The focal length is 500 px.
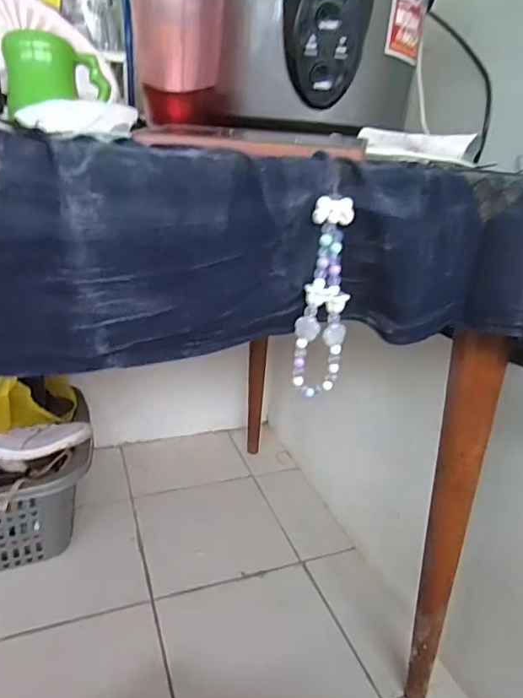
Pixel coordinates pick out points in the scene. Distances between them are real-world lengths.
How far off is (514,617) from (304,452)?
673mm

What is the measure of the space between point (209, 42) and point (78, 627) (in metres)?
0.881

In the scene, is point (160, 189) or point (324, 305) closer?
point (160, 189)

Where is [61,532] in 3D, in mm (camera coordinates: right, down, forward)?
(-387, 356, 971)

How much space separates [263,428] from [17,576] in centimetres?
74.9

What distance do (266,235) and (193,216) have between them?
1.80 inches

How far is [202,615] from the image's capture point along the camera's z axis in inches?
34.41

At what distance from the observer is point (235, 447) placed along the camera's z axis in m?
1.412

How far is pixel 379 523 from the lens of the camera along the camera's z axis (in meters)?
0.921

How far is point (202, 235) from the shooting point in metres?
0.296

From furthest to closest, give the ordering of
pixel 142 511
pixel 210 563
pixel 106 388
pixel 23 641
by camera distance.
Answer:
pixel 106 388
pixel 142 511
pixel 210 563
pixel 23 641

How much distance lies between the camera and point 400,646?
32.39 inches

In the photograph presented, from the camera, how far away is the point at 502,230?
378 mm

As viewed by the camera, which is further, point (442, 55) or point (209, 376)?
point (209, 376)

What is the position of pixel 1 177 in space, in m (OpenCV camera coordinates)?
(-0.130, -0.086, 0.253)

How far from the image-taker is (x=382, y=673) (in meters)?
0.788

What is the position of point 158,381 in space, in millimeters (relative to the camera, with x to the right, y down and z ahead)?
(-292, 93, 1416)

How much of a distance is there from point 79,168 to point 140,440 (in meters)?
1.201

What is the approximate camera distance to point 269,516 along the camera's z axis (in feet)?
3.736

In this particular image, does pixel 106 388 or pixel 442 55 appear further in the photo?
pixel 106 388

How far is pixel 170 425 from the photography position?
1.420 metres

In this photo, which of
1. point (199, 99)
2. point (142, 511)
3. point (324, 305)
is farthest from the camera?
point (142, 511)

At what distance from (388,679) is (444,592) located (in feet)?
0.760
